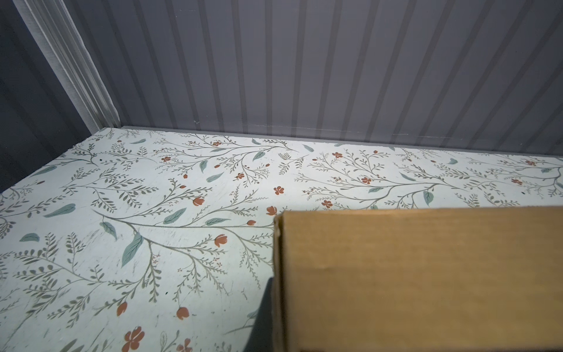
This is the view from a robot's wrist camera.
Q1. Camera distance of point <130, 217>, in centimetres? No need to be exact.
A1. 26 centimetres

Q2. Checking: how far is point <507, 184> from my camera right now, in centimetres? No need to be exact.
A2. 33 centimetres

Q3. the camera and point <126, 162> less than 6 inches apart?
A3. no

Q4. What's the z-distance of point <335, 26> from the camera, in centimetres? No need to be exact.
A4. 33 centimetres

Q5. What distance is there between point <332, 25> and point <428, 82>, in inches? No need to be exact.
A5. 8 inches

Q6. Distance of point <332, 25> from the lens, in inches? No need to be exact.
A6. 13 inches

